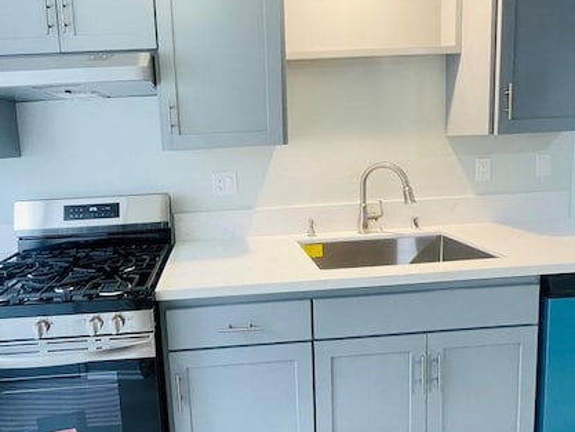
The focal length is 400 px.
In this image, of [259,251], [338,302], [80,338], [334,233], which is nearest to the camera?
[80,338]

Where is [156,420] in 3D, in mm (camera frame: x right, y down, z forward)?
(-450, 684, 1356)

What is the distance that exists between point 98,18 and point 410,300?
1555mm

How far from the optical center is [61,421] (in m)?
1.31

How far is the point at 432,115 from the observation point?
2056mm

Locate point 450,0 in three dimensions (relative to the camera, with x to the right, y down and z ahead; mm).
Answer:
(738, -999, 1881)

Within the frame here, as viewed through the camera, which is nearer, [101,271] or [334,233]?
[101,271]

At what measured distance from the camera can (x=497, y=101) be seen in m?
1.73

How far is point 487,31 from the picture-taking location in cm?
169

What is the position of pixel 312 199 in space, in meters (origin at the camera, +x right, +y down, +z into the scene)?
(0.11, -0.09, 2.03)

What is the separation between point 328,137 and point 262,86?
0.54m

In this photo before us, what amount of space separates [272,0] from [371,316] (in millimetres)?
1229

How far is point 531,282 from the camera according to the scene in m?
1.57

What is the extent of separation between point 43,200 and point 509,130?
2076mm

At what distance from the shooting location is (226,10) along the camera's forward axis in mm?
1467

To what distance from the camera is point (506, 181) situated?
2.18 metres

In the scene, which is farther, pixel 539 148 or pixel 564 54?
pixel 539 148

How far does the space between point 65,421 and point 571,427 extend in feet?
5.98

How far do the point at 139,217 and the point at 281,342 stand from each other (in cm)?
88

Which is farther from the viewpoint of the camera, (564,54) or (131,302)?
(564,54)

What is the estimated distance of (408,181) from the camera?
79.2 inches

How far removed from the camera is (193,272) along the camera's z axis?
145 cm

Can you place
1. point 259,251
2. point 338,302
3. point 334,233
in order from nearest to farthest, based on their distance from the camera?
point 338,302
point 259,251
point 334,233
